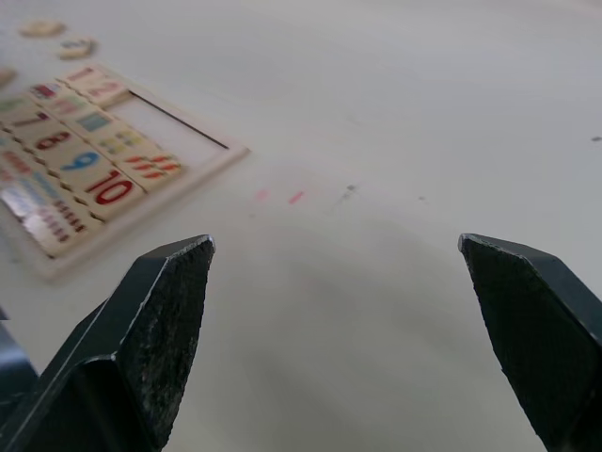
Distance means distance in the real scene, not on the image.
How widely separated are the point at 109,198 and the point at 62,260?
41mm

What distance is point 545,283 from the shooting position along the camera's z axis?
6.8 centimetres

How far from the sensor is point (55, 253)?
175 millimetres

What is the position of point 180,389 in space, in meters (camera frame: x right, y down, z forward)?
(-0.025, 0.034, 0.075)

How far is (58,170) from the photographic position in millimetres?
216

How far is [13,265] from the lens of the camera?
17.6cm

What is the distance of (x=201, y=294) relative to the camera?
0.09 m

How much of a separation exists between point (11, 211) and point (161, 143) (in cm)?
9.0

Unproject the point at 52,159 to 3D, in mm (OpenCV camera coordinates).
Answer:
(-154, -40, 224)

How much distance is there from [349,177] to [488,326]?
0.13m

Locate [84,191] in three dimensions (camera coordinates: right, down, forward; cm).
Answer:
(-12.1, -1.8, 20.3)

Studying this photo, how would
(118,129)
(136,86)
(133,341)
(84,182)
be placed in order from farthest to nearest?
(136,86) → (118,129) → (84,182) → (133,341)

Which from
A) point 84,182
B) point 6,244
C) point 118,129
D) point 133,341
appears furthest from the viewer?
point 118,129

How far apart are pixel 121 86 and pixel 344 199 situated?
0.21m

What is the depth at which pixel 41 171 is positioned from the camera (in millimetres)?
216

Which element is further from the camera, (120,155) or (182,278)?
(120,155)

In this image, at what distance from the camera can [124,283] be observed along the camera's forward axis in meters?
0.07

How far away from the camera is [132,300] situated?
0.06 metres

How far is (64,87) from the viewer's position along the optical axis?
11.26 inches

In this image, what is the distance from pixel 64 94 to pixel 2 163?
0.08 m

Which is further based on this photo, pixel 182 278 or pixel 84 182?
pixel 84 182

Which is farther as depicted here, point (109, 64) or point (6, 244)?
point (109, 64)

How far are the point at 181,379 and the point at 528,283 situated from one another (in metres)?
0.07
